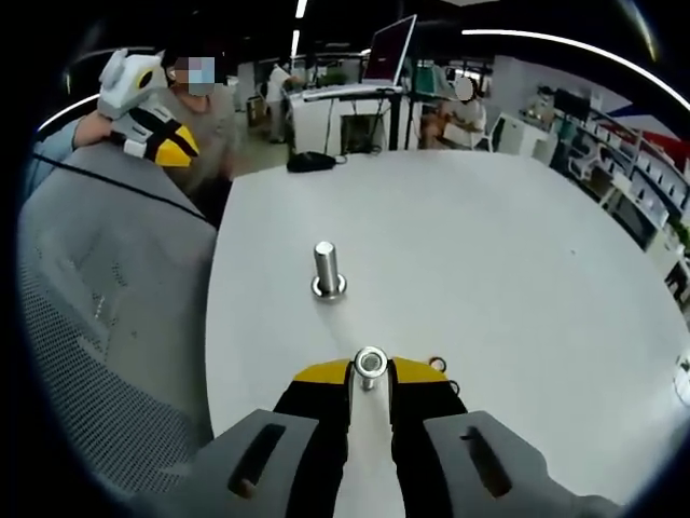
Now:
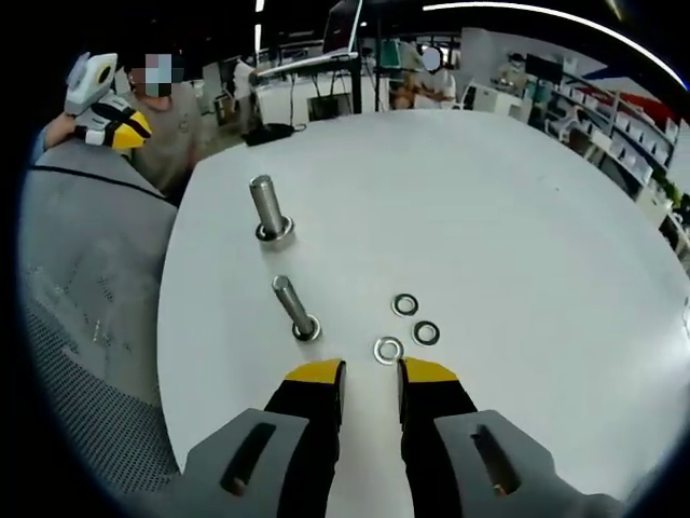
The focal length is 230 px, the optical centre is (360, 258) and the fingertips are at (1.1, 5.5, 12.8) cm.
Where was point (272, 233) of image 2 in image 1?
[327, 291]
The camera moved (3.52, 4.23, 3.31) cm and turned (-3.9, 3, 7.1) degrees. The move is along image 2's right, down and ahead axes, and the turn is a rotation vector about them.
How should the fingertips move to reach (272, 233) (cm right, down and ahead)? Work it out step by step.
In image 1: (327, 291)
Lens distortion: too large to triangulate
Depth by eye ≈ 19.1 cm
Right of the camera ≈ -7.8 cm
Down from the camera ≈ -2.2 cm
From the fingertips = (right, down, depth) - fingertips = (-7.8, -2.2, 19.1) - (1.1, 5.5, 12.8) = (-8.9, -7.7, 6.3) cm
Would closing now pinch that exact spot? no
